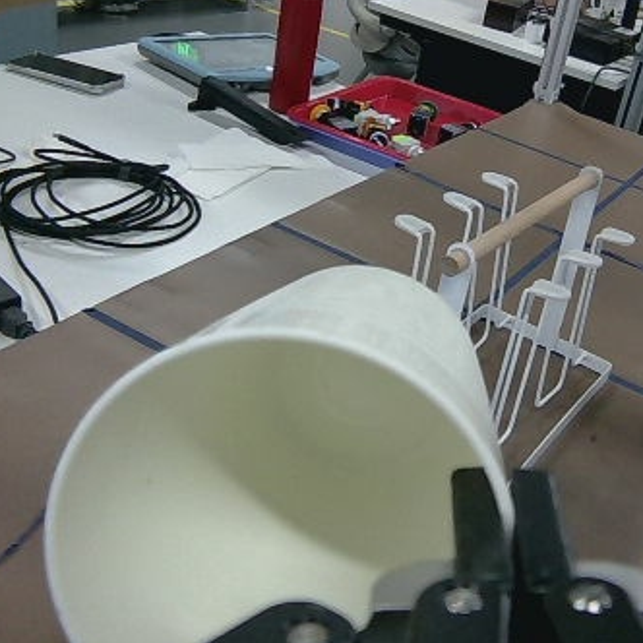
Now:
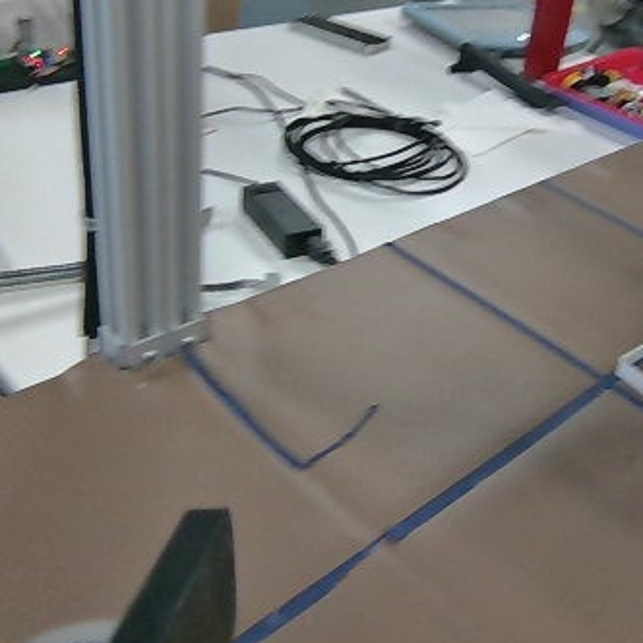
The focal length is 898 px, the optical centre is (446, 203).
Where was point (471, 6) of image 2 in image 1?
[216, 39]
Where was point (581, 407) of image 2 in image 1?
hidden
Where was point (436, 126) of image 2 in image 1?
[165, 170]
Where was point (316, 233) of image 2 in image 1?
[13, 303]
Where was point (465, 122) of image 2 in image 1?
[202, 164]
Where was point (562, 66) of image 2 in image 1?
[309, 98]
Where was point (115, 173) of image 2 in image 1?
out of view
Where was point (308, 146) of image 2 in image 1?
[14, 203]
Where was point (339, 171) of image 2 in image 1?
[48, 229]
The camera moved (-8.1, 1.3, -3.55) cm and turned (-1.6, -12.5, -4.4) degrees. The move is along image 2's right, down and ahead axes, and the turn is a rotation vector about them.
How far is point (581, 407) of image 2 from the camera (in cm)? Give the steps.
Match in image 1: hidden, so can't triangulate
Depth by eye ≈ 66.1 cm
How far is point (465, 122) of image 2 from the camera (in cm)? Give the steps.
Match in image 1: (202, 164)
Lens distortion: small
Without the rotation = (202, 164) rotated by (1.6, 12.5, 4.4) degrees = (408, 130)
Shift in x = 408 − 465 = -57 px
Pixels from centre = 408 − 446 = -38 px
Depth = (focal length × move right − pixels from centre × move ahead) ÷ shift = (898 × (-8.1) − (-38) × (-3.55)) ÷ (-57) = (-7273.8 − 134.9) ÷ (-57) = -7408.7 ÷ (-57) = 130.0 cm
